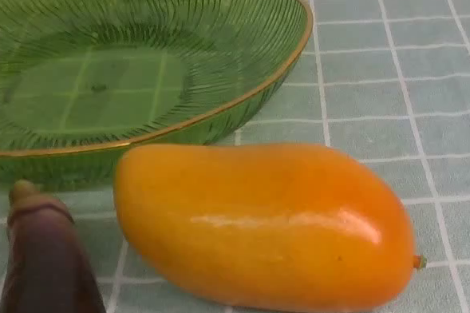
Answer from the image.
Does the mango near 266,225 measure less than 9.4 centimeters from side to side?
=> yes
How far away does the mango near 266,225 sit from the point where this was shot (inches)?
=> 10.0 inches
